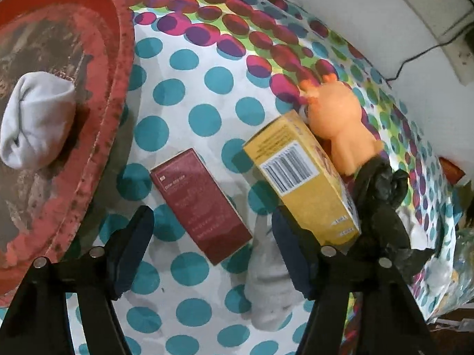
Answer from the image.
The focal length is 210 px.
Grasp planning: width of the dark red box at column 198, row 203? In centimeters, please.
2.8 cm
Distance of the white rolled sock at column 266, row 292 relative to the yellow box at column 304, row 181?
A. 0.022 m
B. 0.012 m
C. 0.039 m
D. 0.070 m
D
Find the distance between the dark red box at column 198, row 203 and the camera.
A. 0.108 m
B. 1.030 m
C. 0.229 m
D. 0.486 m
A
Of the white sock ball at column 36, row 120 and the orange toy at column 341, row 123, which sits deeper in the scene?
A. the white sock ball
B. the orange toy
B
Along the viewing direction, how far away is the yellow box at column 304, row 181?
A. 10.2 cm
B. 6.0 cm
A
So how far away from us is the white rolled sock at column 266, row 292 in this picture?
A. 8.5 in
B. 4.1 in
B
